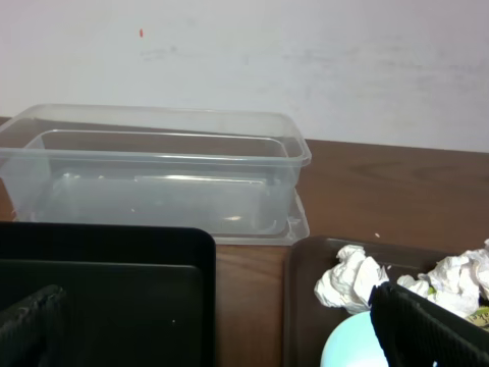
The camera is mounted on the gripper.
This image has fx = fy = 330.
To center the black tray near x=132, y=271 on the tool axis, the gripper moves 8.1 cm to the left and 14.2 cm down.
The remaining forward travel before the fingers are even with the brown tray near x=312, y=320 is 12.7 cm.
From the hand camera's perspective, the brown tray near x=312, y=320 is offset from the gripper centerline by 15.2 cm down.
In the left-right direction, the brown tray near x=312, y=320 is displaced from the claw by 7.9 cm to the right.
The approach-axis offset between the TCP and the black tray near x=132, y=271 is 17.6 cm.
